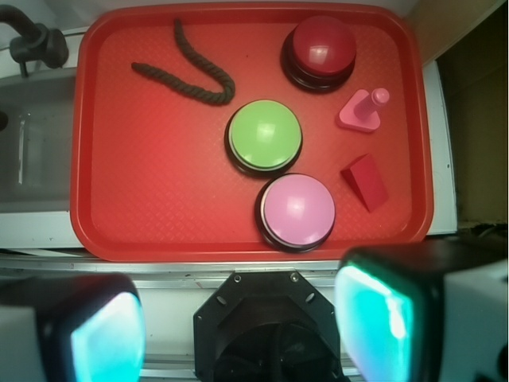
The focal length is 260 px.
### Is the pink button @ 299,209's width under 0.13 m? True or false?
true

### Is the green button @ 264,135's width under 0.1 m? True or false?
true

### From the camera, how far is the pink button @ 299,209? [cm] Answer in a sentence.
Seen from the camera, the pink button @ 299,209 lies at a depth of 26.4 cm.

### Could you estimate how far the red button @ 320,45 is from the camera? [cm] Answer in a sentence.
The depth of the red button @ 320,45 is 27.9 cm.

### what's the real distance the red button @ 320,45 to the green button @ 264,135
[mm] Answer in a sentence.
The distance from the red button @ 320,45 to the green button @ 264,135 is 120 mm.

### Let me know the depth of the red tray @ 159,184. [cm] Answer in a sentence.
The distance from the camera to the red tray @ 159,184 is 29.8 cm.

